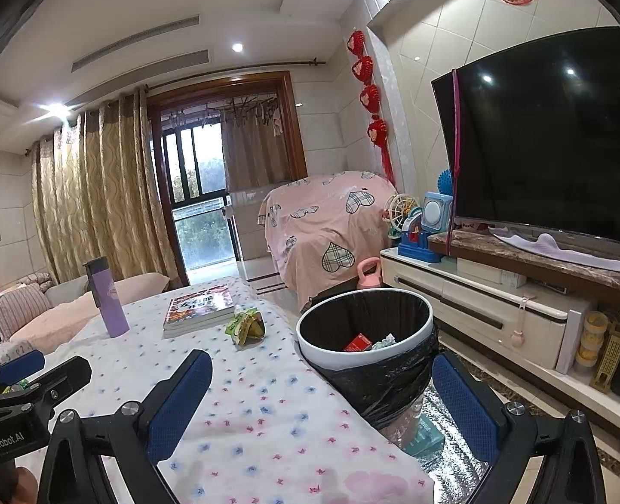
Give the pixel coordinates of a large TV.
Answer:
(551,135)

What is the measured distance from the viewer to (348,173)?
2053 mm

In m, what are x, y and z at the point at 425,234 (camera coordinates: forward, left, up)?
(1.191, -0.555, 0.092)

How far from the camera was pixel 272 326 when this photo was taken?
1.474 ft

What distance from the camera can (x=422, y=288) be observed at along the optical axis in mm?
1189

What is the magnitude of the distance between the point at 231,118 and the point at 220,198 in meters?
1.20

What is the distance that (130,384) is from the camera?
31.1 cm

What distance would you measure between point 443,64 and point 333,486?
1724 mm

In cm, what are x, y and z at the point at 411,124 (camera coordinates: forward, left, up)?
(151.8, -65.4, 85.8)

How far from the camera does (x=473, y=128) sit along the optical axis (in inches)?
35.08

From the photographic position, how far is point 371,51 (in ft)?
4.79

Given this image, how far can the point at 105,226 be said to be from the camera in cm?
196.2

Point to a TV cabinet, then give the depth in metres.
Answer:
(487, 316), 0.786 metres

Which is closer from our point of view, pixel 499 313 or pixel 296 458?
pixel 296 458

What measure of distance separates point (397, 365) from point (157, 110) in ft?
9.82

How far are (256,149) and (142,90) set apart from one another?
1.92 metres

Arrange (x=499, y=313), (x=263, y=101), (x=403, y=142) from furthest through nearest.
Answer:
(x=263, y=101) > (x=403, y=142) > (x=499, y=313)

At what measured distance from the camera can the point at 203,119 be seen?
10.183ft

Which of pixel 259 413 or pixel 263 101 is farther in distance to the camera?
pixel 263 101
